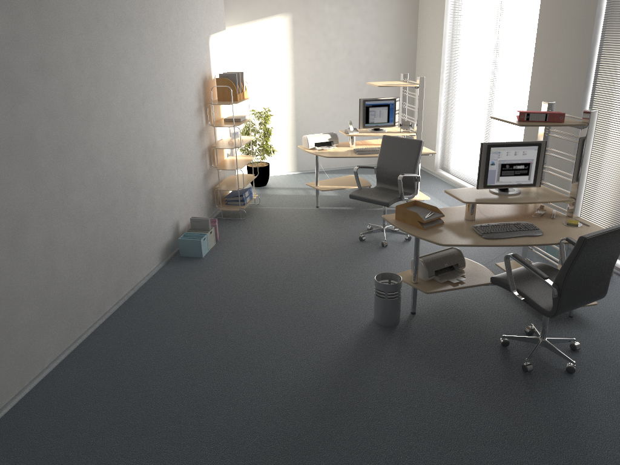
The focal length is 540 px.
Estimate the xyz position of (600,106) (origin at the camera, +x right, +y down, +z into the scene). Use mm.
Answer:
(2711, -1177, 5004)

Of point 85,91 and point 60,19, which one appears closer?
point 60,19

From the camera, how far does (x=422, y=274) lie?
13.9 feet

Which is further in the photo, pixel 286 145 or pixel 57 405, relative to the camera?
pixel 286 145

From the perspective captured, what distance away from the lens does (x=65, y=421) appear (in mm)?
3240

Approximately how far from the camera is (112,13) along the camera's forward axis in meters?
4.27

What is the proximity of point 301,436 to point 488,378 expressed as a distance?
133 cm

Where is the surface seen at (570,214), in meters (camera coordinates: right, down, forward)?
(2.06, -0.14, 4.25)

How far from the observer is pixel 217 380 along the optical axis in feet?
11.8

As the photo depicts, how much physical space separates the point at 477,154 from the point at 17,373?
19.1 feet

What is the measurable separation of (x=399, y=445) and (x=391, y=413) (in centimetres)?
26

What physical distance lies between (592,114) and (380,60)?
468 centimetres

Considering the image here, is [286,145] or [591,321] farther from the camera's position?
[286,145]

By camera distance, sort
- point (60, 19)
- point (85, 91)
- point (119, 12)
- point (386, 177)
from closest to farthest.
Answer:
1. point (60, 19)
2. point (85, 91)
3. point (119, 12)
4. point (386, 177)

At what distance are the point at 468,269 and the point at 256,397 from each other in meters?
2.09

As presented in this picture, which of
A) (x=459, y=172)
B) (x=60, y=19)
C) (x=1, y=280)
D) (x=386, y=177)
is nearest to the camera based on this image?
(x=1, y=280)

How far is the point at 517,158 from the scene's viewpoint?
166 inches

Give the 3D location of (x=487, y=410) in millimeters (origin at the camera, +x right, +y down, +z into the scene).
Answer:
(1077, 1081, 3254)

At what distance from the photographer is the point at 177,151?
553 centimetres

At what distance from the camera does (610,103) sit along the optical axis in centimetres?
490

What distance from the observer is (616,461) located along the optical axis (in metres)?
2.86

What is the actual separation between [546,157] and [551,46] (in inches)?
63.3

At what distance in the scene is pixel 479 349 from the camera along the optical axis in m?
3.86
